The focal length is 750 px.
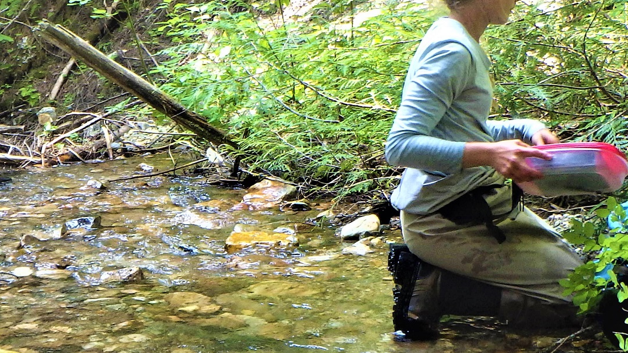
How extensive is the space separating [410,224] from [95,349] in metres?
1.41

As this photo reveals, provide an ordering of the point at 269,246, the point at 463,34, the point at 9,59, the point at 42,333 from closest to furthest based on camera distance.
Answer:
1. the point at 463,34
2. the point at 42,333
3. the point at 269,246
4. the point at 9,59

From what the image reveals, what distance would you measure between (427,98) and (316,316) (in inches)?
48.9

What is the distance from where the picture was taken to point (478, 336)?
3123 mm

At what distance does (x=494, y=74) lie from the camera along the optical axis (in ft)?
12.1

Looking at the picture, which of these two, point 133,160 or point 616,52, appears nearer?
point 616,52

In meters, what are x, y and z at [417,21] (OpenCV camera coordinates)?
(0.67, -1.00, 4.88)

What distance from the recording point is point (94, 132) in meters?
9.69

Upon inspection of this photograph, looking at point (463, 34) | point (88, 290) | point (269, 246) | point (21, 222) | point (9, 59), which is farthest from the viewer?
point (9, 59)

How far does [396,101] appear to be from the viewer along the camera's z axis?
4870mm

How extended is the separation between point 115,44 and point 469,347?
10.7 metres

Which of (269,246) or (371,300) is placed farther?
(269,246)

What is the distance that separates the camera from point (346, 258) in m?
4.37

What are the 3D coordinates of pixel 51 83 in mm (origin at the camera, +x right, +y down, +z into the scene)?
(-4155, -1465, 12202)

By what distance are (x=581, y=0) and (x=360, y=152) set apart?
2242mm

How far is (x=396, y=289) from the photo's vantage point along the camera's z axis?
315 centimetres

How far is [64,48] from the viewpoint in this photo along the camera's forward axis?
6.70 meters

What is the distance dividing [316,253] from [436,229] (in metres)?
1.60

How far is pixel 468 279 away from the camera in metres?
3.08

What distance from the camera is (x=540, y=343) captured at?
2.98 meters

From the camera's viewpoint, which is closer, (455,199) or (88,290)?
(455,199)

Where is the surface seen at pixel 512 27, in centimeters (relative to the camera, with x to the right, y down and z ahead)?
(94, -70, 354)

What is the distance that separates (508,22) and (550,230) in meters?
1.07
